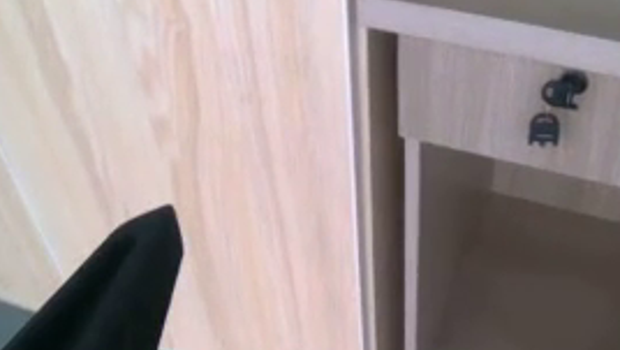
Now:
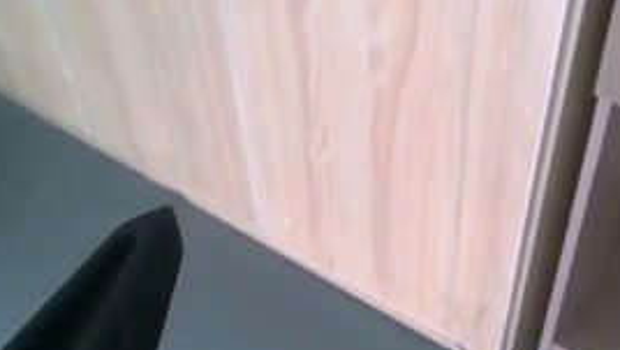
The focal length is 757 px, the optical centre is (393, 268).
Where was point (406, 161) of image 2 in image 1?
[221, 229]
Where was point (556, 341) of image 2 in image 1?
out of view
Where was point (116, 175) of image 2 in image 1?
out of view
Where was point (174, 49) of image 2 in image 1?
out of view
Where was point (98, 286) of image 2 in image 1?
on the gripper
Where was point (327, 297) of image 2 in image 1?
out of view
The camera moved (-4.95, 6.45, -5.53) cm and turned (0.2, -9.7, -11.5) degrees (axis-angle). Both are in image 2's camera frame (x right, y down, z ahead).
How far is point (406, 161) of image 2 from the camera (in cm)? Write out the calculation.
Match in image 1: (221, 229)
Lens distortion: small
With the camera's turn undone = (221, 229) rotated by (-0.2, 9.7, 11.5) degrees = (362, 212)
Parallax in y = 212 - 161 = 51 px
Pixels from centre = 212 - 268 = -56 px
Depth = (focal length * move down - pixels from centre * move ahead) / parallax = (757 * 6.45 - (-56) * (-5.53)) / 51 = (4882.65 - 309.68) / 51 = 4572.97 / 51 = 89.7 cm
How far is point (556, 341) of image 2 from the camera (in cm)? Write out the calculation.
Match in image 1: out of view, so can't triangulate
Estimated depth: about 103.5 cm
